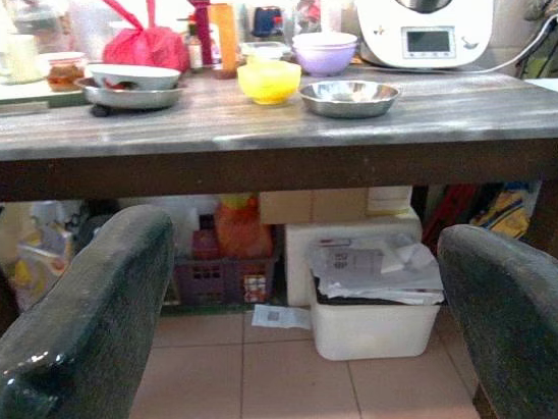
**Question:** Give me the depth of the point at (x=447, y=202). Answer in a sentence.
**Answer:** The point at (x=447, y=202) lies at roughly 132.2 cm from the camera.

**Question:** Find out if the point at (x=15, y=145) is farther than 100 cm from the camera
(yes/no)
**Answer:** no

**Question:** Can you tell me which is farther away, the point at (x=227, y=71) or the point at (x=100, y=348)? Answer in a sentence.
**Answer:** Between the point at (x=100, y=348) and the point at (x=227, y=71), the one that lies farther from the camera is the point at (x=227, y=71).

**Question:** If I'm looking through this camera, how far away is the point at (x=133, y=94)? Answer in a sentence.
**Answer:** The z-distance from the camera to the point at (x=133, y=94) is 63.8 cm.

